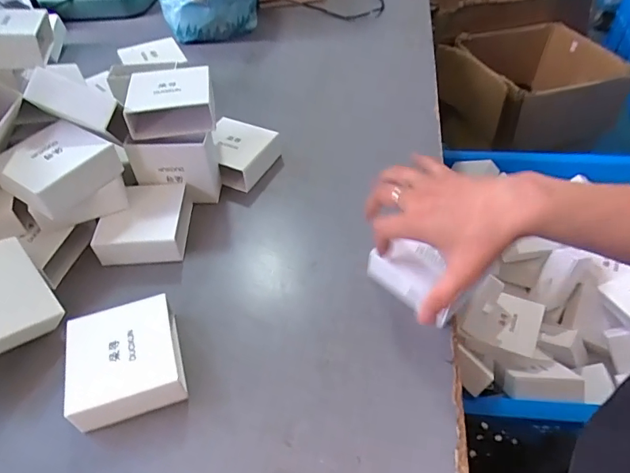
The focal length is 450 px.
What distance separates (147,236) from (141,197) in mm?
67

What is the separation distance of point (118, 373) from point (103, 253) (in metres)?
0.162

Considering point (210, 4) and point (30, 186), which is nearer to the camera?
point (30, 186)

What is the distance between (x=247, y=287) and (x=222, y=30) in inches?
24.41

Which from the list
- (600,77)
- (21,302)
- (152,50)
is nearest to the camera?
(21,302)

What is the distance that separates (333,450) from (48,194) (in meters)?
0.354

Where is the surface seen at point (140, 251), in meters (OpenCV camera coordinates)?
(-0.190, 0.017, 0.486)

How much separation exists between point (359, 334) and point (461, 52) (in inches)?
60.42

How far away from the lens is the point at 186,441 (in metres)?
0.372

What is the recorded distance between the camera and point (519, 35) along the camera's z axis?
1.744 m

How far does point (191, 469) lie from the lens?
35.7cm

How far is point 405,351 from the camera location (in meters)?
0.427

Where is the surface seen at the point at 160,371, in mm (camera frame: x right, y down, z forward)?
(-128, 112, 372)

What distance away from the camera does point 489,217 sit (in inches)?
13.71

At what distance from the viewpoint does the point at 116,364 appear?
377 millimetres

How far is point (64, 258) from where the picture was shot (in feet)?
1.592

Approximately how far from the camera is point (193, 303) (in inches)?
18.14

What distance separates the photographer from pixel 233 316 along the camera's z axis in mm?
453

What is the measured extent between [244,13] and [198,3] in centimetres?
9.9

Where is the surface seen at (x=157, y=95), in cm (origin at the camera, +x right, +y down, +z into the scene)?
(-17.8, -15.8, 50.2)

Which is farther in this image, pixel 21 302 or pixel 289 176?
pixel 289 176

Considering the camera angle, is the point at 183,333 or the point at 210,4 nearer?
the point at 183,333

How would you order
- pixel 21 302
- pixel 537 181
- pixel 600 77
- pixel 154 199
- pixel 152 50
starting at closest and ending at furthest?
pixel 537 181 < pixel 21 302 < pixel 154 199 < pixel 152 50 < pixel 600 77
